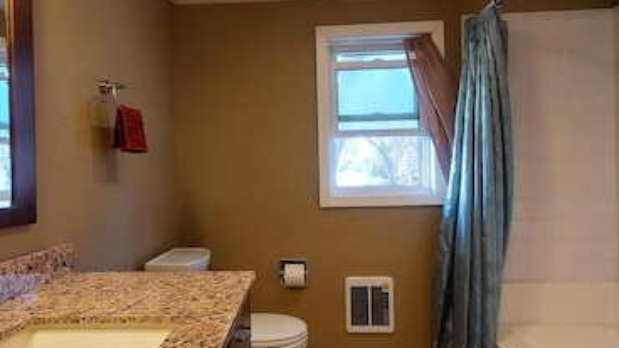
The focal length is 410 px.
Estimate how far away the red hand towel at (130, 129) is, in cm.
150.1
